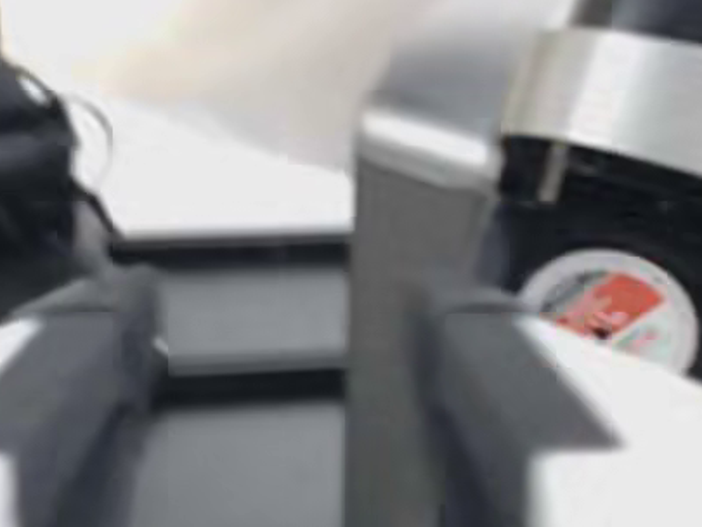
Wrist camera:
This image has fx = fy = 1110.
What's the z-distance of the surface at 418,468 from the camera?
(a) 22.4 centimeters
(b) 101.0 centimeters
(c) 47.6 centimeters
(c) 47.6 centimeters
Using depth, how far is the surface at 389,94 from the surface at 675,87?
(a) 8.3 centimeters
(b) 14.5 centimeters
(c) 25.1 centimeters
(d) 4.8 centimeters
(b) 14.5 centimeters
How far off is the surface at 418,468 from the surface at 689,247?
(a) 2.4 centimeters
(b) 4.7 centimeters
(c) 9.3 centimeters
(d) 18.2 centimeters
(d) 18.2 centimeters
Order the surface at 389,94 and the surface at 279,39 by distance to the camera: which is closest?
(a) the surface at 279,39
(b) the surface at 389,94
(b) the surface at 389,94
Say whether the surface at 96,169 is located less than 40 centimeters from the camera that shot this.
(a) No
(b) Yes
(a) No
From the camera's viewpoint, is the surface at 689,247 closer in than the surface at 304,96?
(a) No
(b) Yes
(b) Yes
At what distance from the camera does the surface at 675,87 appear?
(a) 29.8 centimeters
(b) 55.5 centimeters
(a) 29.8 centimeters
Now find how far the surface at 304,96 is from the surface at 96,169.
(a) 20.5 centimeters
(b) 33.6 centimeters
(a) 20.5 centimeters
